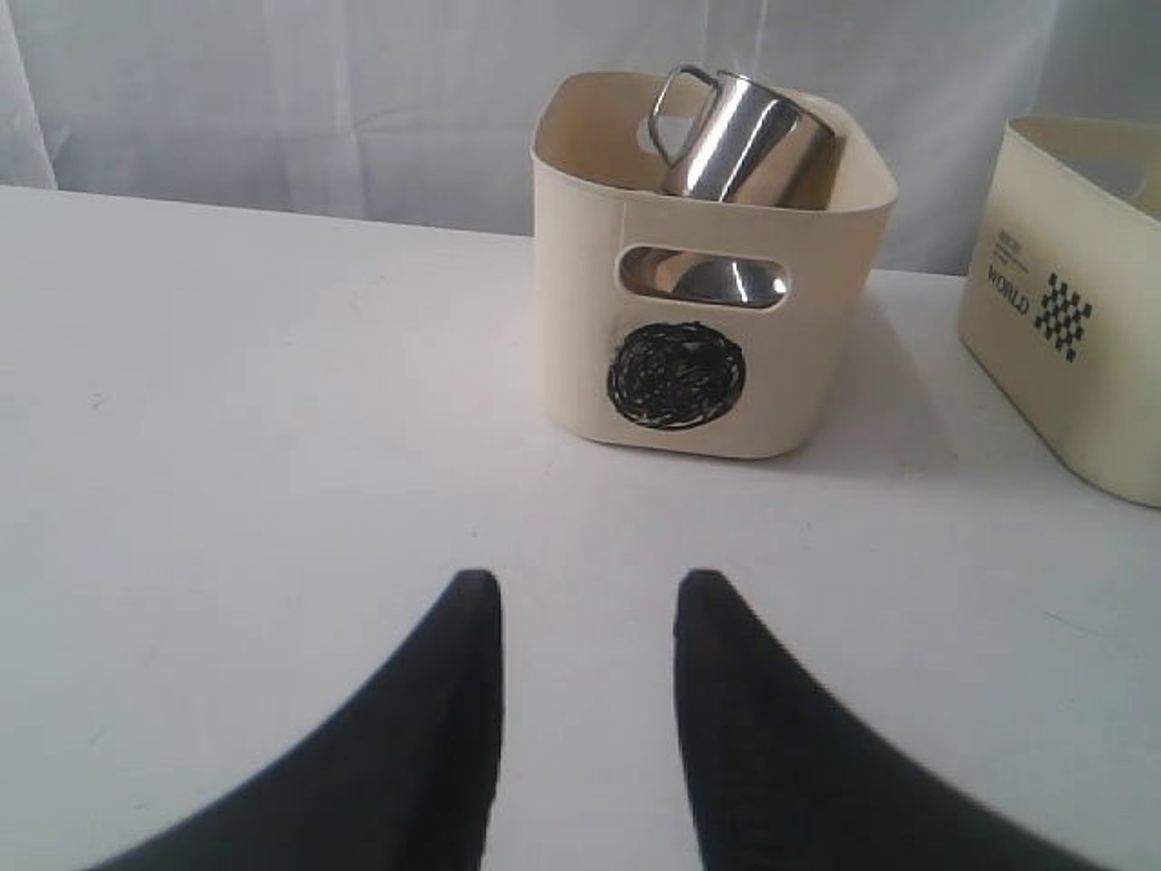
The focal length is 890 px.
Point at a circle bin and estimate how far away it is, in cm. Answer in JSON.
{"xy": [650, 371], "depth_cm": 43.7}
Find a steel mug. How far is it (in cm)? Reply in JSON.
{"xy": [751, 144], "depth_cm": 52.6}
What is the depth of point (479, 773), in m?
0.099
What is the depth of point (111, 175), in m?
0.773
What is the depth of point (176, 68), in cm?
72.2
